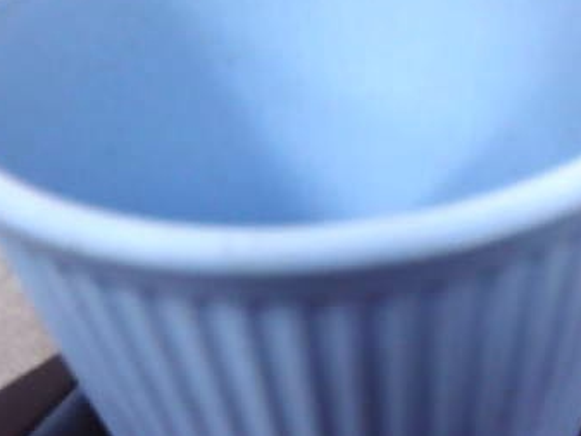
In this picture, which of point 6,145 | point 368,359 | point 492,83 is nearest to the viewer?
point 368,359

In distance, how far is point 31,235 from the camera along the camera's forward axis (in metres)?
0.062

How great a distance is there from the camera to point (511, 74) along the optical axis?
10.7 cm

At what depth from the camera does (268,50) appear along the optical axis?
0.383ft

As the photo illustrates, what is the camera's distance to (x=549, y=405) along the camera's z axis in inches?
3.04

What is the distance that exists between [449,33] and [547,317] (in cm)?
5.8

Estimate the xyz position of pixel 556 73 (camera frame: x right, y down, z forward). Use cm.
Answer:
(3.5, -1.9, 10.0)

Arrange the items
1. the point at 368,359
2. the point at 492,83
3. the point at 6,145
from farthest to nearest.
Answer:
the point at 492,83, the point at 6,145, the point at 368,359

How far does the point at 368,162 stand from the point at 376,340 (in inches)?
2.63

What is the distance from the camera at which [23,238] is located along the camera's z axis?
0.064 m

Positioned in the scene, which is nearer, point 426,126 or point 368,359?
point 368,359

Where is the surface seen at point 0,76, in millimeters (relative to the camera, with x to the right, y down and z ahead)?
(-32, -16, 88)

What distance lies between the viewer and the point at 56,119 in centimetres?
9.6

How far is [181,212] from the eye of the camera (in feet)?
0.388

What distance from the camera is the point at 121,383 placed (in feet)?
0.245

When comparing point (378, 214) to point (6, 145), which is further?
point (378, 214)

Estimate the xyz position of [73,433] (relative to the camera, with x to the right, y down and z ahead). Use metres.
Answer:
(-0.029, 0.029, 0.110)

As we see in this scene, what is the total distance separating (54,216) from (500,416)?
4.4 cm

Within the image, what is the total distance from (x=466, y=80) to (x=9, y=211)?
7.2 cm

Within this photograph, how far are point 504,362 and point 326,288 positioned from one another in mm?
20

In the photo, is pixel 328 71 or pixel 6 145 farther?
pixel 328 71

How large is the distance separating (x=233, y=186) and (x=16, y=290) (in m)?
0.120

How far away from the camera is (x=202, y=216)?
121 mm
